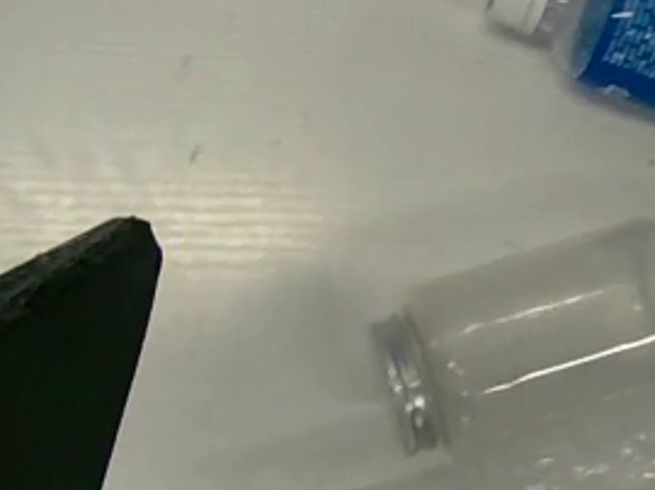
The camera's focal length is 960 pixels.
### If I drew a straight line from point (x=588, y=280) to point (x=462, y=479), how long would it be, in mm? No need to be exact. Write numbers in words.
One hundred two millimetres

### Estimate the distance from the camera to point (x=547, y=81). [mm] No need to be exact. Write numbers in words.
Four hundred twenty-three millimetres

### Based on this photo, what's the distance between point (x=593, y=23) and point (x=173, y=437), in mm? No need to be exact. Write numbers in words.
Two hundred forty-two millimetres

### Camera distance of point (x=462, y=479), in mm? No need to be exact. Write numbers in words.
Four hundred sixteen millimetres

### Estimate the real-world distance between point (x=3, y=183) and point (x=355, y=294). [mm] No need to be exact. Write numbers in words.
One hundred fifty-two millimetres

